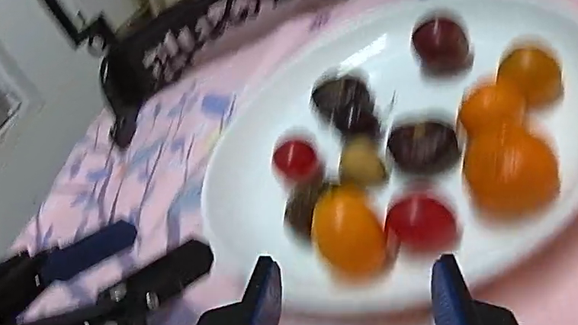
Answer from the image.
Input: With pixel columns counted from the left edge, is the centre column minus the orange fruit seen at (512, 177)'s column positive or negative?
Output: Negative
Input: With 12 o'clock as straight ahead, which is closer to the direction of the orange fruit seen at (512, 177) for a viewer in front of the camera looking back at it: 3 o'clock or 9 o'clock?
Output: 9 o'clock
